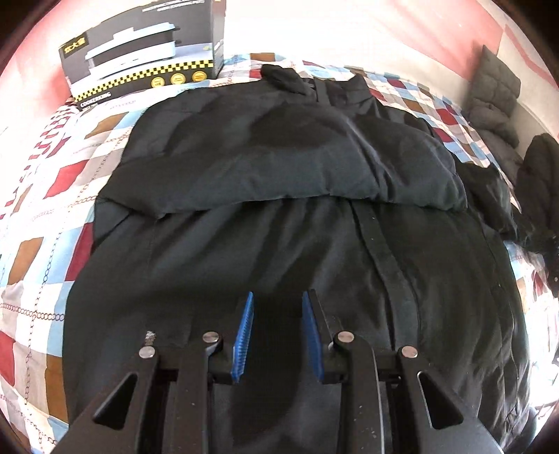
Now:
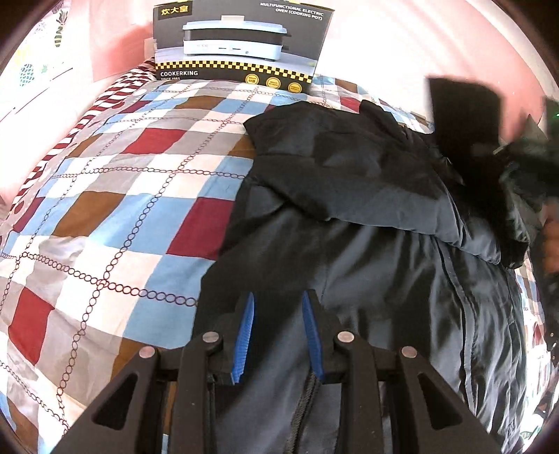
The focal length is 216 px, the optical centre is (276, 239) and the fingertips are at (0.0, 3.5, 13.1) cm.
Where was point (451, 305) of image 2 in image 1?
[363, 290]
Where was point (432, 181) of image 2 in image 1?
[321, 124]
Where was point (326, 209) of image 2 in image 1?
[150, 206]
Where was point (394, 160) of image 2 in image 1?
[278, 117]
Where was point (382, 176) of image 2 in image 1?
[248, 142]
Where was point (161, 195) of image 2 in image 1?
[63, 230]
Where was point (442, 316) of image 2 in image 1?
[339, 311]
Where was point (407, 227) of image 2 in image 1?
[270, 195]
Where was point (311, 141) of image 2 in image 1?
[168, 133]
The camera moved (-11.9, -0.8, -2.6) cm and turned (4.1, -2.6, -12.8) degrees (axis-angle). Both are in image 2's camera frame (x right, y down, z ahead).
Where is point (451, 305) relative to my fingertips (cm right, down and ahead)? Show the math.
Match in image 1: (363, 290)
Lens distortion: too large to triangulate
Depth ≈ 15.1 cm
Right of the camera ≈ 17.1 cm
Down from the camera ≈ 6.4 cm
Offset = (right, down, depth) - fingertips = (17.1, 6.4, 15.1) - (0.0, 3.5, 13.1) = (17.1, 2.9, 2.0) cm
Is that point where the fingertips would close? no
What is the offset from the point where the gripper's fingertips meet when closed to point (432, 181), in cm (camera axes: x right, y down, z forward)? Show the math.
Match in image 1: (321, 124)
Lens distortion: too large to triangulate
Depth ≈ 20.5 cm
Right of the camera ≈ 18.9 cm
Down from the camera ≈ -7.2 cm
Offset = (right, down, depth) - fingertips = (18.9, -7.2, 20.5) - (0.0, 3.5, 13.1) = (18.9, -10.7, 7.4) cm
Is that point where the fingertips would close? no
